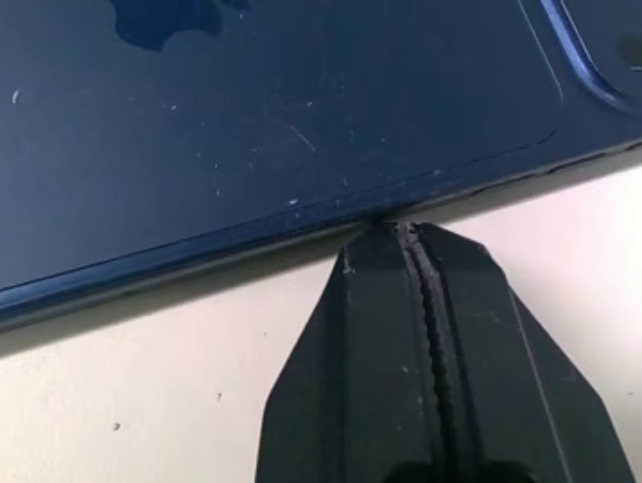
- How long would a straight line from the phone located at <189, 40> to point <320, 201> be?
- Approx. 3.0 cm.
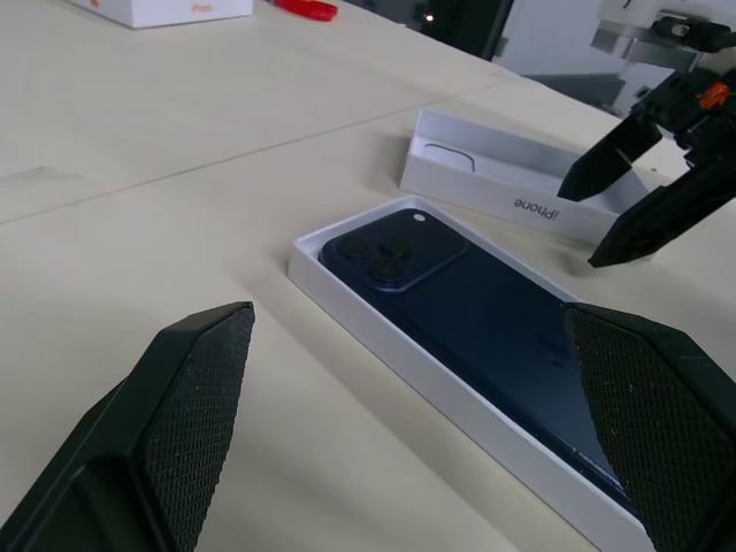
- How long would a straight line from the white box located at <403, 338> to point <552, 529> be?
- Approx. 7.9 cm.
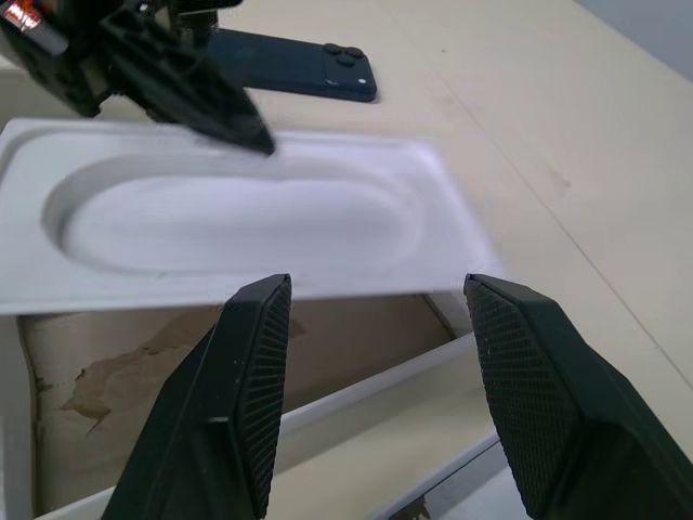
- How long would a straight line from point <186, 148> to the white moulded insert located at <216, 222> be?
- Approx. 3.3 cm.
